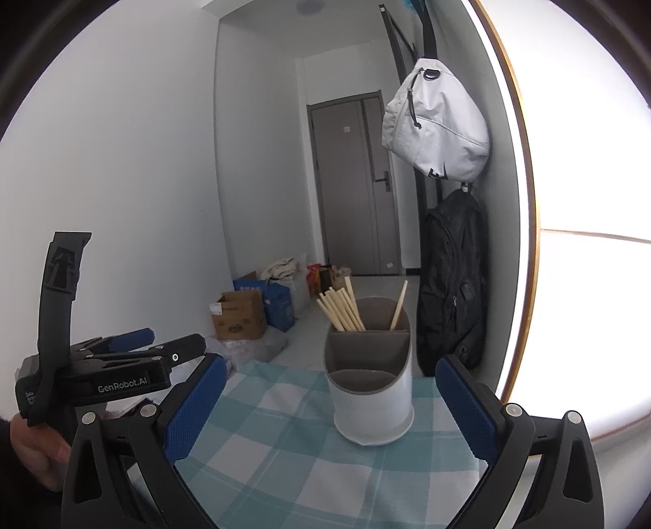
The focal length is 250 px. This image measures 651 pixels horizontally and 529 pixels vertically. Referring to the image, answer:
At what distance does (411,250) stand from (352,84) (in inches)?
78.01

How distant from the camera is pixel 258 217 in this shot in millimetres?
1815

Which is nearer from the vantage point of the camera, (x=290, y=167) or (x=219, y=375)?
(x=219, y=375)

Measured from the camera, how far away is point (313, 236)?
2.769 meters

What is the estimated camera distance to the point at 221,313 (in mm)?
1239

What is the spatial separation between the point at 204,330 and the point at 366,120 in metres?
2.465

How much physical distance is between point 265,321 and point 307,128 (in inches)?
86.99

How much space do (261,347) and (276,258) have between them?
97.0 centimetres

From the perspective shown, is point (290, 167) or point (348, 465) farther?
point (290, 167)

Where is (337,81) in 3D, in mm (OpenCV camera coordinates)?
(58, -2273, 2163)

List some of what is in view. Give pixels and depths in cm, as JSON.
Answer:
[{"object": "teal-and-white checked cloth", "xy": [285, 452], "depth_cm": 28.5}, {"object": "single chopstick", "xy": [399, 305], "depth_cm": 31.4}, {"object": "white bag", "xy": [440, 130], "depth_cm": 38.9}, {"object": "black backpack", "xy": [450, 293], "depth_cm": 48.2}, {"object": "utensil holder", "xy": [372, 391], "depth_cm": 27.8}]

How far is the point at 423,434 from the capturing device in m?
0.284

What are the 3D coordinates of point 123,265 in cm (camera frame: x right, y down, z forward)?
(-91.3, -7.6, 81.4)

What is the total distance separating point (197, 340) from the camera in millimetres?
176

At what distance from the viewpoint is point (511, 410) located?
0.200 feet

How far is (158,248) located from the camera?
3.250 feet

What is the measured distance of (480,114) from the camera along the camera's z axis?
325mm
